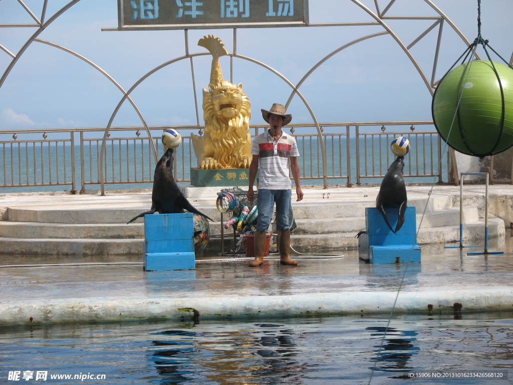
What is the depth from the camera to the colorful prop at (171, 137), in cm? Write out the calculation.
Edge pixels: (161, 138), (181, 138)
True size parallel to the image plane ≈ 23.9 cm
Size in the image = 181 - 161 = 20 px
Focal length ≈ 1310 px
Distance from the camera = focal length * true size / size in the image = 1310 * 23.9 / 20 = 1565.4 cm
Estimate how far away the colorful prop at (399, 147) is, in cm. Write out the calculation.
Edge pixels: (390, 146), (410, 146)
True size parallel to the image plane ≈ 23.6 cm
Size in the image = 410 - 390 = 20 px
Distance from the camera = focal length * true size / size in the image = 1310 * 23.6 / 20 = 1545.8 cm
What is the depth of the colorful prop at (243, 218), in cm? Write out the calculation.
Edge pixels: (246, 206), (237, 231)
True size parallel to the image plane ≈ 34.6 cm
Size in the image = sqrt((246 - 237)^2 + (231 - 206)^2) = 27 px
Distance from the camera = focal length * true size / size in the image = 1310 * 34.6 / 27 = 1678.7 cm
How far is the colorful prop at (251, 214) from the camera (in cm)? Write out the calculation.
Edge pixels: (256, 205), (245, 225)
True size parallel to the image plane ≈ 29.5 cm
Size in the image = sqrt((256 - 245)^2 + (225 - 205)^2) = 23 px
Distance from the camera = focal length * true size / size in the image = 1310 * 29.5 / 23 = 1680.2 cm
